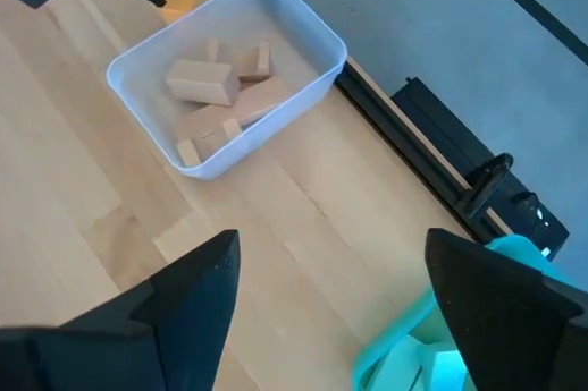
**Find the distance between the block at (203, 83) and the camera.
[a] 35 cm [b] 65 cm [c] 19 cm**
a

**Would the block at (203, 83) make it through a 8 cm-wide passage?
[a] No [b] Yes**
b

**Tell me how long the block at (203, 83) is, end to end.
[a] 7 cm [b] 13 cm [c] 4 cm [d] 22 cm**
a

